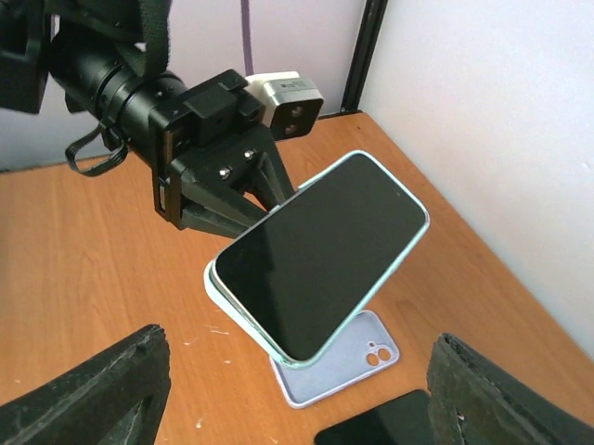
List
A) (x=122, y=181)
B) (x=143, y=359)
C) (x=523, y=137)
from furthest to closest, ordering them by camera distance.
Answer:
(x=122, y=181) → (x=523, y=137) → (x=143, y=359)

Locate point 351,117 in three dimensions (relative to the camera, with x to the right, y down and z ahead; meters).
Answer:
(0.118, -0.225, 0.788)

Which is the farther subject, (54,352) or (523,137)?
(523,137)

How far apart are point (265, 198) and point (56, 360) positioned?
1.123 feet

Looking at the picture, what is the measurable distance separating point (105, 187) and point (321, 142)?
395mm

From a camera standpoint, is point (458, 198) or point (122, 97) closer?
point (122, 97)

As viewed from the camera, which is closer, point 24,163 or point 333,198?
point 333,198

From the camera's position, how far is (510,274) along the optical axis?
1.850 feet

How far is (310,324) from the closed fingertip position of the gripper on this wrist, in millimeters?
90

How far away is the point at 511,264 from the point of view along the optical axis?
1.876 ft

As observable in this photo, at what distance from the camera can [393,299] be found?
509 millimetres

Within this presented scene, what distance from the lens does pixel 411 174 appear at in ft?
2.257

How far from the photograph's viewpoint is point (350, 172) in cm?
24.7

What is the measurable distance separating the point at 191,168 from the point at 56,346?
35.0 cm

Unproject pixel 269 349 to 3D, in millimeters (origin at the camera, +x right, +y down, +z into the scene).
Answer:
(-13, 62, 176)

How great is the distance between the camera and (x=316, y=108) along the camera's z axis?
0.877 feet

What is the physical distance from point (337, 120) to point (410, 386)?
536 mm

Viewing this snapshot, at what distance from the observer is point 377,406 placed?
0.411 metres

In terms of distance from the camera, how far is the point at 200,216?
22.9 cm

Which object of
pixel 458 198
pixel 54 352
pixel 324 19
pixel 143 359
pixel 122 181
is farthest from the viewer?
pixel 324 19

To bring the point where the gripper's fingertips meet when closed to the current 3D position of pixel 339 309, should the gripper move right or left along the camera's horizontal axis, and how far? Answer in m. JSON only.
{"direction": "right", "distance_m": 0.021}

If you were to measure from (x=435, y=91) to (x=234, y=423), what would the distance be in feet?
1.943

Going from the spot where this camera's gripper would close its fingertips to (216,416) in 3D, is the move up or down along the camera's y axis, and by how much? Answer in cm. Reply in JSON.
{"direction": "down", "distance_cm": 17.9}

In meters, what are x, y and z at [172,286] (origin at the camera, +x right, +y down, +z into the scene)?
(-0.165, 0.088, 0.479)

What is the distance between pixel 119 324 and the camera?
438 millimetres

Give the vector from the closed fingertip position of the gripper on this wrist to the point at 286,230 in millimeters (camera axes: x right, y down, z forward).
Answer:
(-7, -27, 109)

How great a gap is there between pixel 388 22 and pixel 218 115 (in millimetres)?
629
